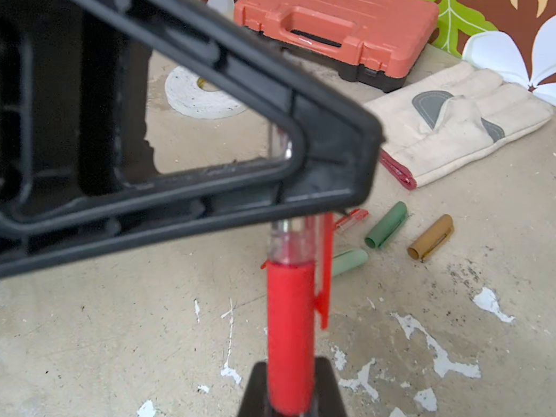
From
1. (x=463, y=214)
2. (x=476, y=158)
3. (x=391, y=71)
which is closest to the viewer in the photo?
(x=463, y=214)

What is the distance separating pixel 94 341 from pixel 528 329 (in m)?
0.334

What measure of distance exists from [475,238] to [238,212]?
33.5cm

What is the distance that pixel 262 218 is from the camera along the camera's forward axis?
6.5 cm

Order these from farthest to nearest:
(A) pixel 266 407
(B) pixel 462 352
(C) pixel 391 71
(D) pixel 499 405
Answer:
(C) pixel 391 71
(B) pixel 462 352
(D) pixel 499 405
(A) pixel 266 407

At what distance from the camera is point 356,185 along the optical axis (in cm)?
6.2

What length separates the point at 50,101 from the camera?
2.55 inches

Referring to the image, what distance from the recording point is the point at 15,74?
0.204 ft

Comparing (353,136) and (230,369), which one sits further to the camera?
(230,369)

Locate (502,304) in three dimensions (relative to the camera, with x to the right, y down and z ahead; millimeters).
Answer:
(185, 72, 300)

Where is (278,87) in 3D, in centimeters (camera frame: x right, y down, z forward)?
(0.0, -1.9, 5.9)

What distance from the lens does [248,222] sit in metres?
0.066

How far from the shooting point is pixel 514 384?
0.264 m

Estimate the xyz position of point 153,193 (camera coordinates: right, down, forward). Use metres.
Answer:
(-0.022, -0.003, 0.065)

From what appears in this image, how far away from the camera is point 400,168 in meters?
0.374

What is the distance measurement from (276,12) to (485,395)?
46.1 cm

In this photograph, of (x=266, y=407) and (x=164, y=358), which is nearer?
(x=266, y=407)

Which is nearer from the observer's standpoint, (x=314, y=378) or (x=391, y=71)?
(x=314, y=378)

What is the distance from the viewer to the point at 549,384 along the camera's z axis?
0.265 meters

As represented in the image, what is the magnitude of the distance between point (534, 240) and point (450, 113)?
6.36 inches

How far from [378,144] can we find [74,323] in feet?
0.963

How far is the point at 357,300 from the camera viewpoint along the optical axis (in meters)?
0.298

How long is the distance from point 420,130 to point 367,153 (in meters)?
0.394
